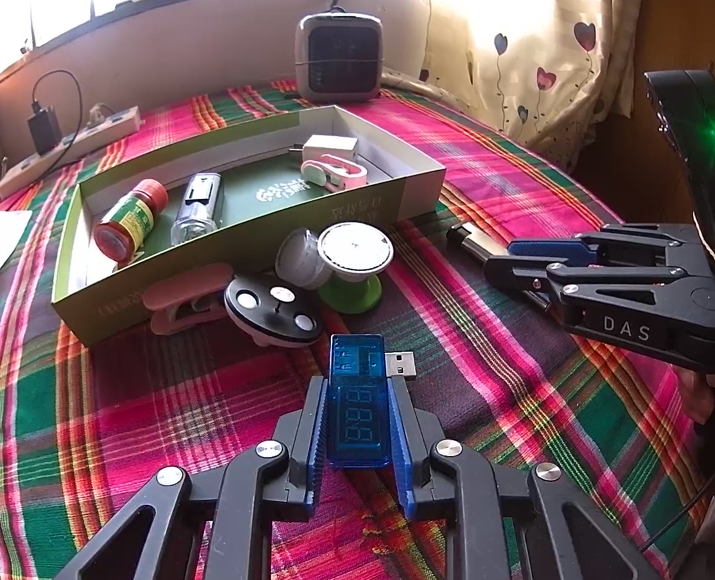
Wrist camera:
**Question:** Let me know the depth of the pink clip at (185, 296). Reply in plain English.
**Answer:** I'd estimate 131 mm.

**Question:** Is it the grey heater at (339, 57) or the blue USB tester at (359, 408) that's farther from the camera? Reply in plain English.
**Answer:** The grey heater sits farther back.

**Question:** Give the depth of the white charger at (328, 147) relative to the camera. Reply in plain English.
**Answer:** The white charger at (328, 147) sits about 241 mm away.

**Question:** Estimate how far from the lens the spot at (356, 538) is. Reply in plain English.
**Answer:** It's about 92 mm away.

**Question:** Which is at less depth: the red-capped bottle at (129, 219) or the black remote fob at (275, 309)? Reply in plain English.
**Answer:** The closer one is the black remote fob.

